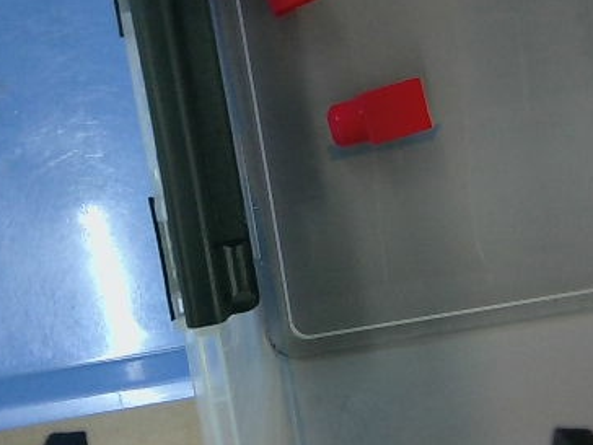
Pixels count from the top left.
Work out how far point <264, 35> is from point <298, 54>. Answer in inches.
roughly 1.0 in
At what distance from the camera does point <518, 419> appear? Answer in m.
Estimated at 0.396 m.
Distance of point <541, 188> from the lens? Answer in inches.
Point <541, 188> sits about 19.2 in away.
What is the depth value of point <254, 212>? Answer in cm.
Maybe 47.7 cm.
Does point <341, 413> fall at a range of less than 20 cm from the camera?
No.
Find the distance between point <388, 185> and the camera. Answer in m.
About 0.482 m from the camera.
